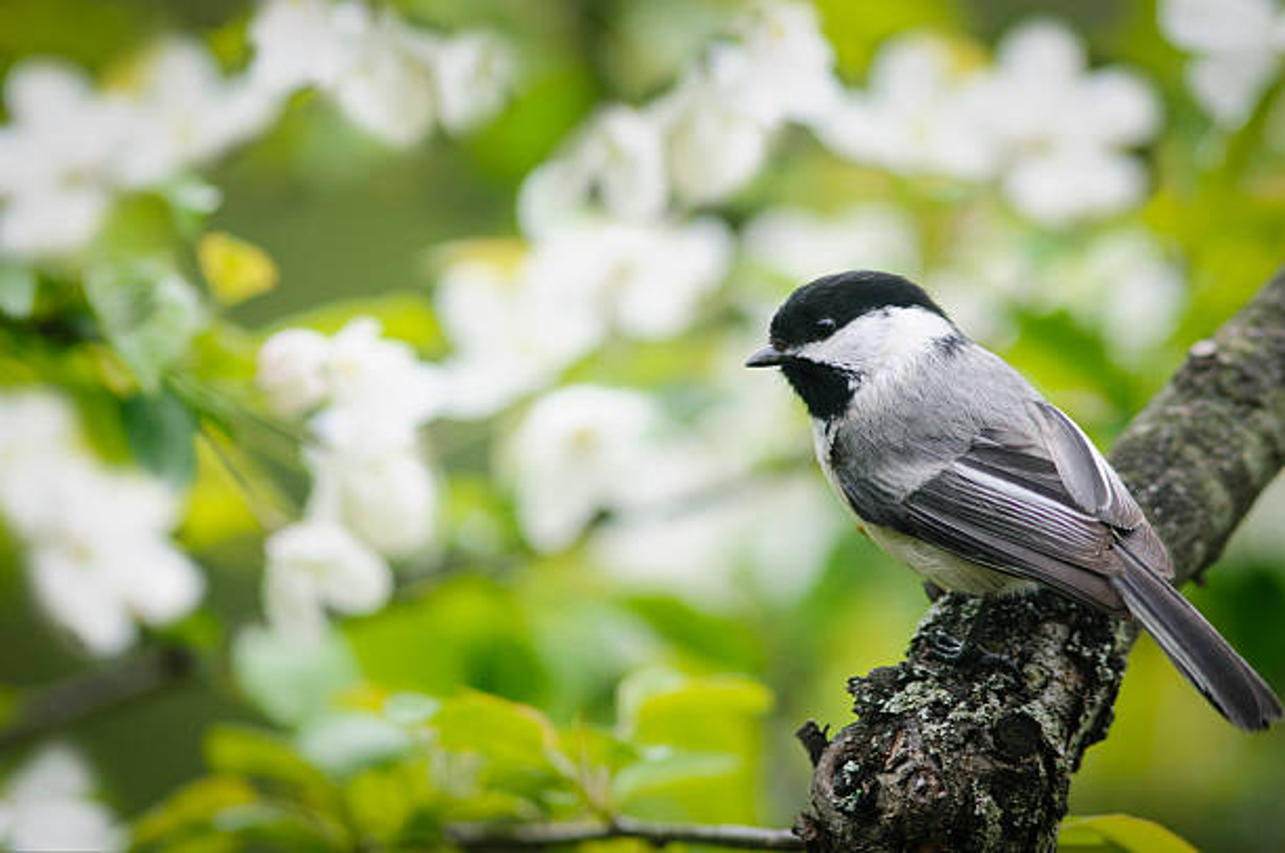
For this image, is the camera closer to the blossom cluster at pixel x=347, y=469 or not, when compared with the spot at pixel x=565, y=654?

Yes

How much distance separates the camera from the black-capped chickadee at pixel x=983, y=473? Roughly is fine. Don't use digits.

Thirty-seven centimetres

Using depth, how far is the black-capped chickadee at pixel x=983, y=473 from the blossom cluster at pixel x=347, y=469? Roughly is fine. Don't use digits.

Thirteen centimetres

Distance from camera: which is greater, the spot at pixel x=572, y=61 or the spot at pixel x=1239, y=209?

The spot at pixel x=572, y=61

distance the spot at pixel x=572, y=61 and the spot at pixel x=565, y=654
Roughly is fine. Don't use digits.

Twenty-one centimetres

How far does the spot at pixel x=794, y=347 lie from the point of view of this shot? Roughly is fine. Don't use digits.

Forty centimetres

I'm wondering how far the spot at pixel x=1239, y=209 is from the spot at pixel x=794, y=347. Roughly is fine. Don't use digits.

Eleven centimetres

